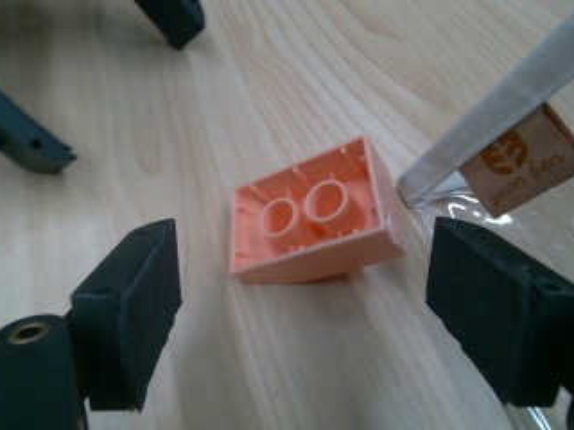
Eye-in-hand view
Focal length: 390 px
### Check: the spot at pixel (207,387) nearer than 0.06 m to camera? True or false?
false

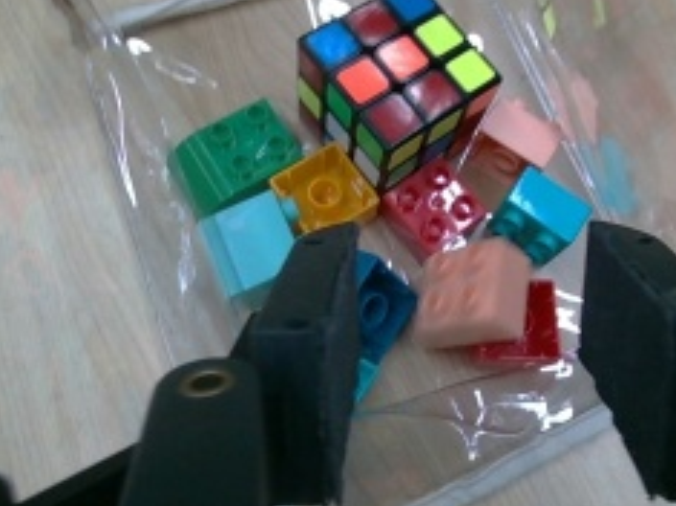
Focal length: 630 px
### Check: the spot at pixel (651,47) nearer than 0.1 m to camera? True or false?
false

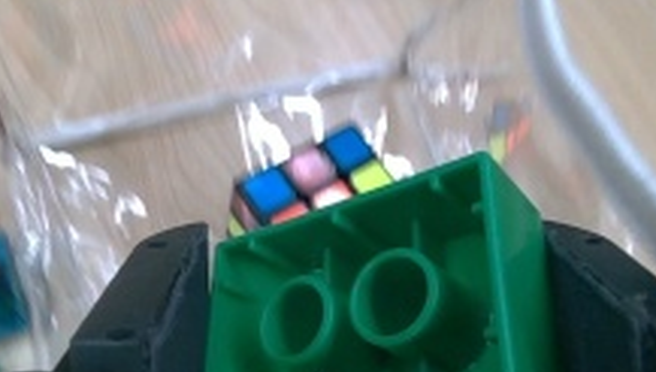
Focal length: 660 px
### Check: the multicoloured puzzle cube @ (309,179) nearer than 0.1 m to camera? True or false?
false

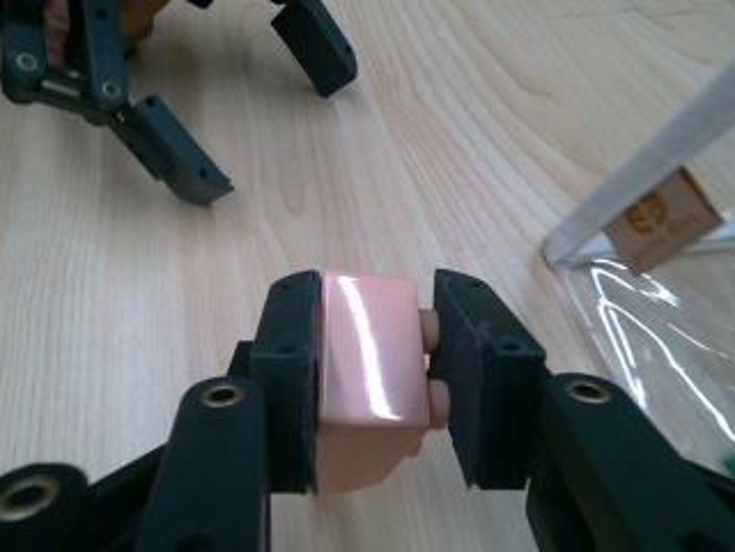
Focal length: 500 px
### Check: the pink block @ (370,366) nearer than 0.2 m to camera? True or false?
true

